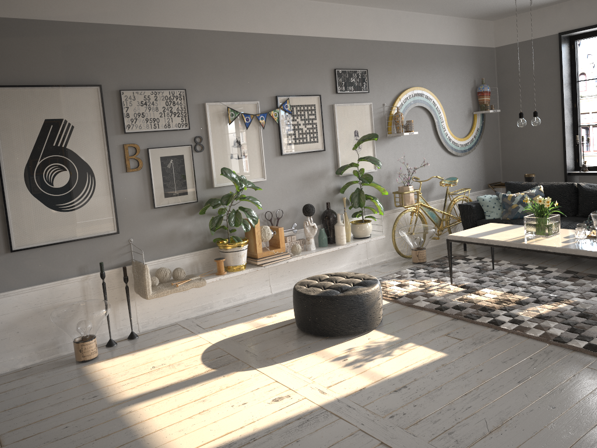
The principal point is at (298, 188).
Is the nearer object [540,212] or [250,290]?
[540,212]

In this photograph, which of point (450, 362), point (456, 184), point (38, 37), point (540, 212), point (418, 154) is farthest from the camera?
point (456, 184)

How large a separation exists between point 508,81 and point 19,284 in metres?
6.60

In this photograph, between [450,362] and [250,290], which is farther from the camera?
[250,290]

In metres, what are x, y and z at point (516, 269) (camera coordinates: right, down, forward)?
(2.24, 0.83, 5.30)

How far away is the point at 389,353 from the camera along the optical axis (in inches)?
141

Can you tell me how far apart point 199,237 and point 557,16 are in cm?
544

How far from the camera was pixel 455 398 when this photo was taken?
2913 mm

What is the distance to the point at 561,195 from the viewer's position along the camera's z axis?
5.86 metres

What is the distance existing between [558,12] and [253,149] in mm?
4579

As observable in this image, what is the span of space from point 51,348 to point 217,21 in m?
3.17

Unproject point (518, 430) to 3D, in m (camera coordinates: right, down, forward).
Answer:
(1.09, 1.20, 2.56)

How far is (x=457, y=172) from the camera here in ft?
23.1

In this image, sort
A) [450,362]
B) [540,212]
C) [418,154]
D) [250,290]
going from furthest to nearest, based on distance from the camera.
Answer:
[418,154] > [250,290] > [540,212] > [450,362]

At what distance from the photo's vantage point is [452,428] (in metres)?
2.63

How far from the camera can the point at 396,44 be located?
6291 mm

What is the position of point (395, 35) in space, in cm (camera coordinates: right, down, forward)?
(118, -186, 628)

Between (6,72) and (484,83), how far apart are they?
5830mm

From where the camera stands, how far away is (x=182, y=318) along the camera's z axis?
4.69 metres

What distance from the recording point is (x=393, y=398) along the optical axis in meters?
2.98

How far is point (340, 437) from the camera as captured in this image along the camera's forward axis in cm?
263

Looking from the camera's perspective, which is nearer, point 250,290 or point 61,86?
point 61,86

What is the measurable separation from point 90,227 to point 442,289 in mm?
3190
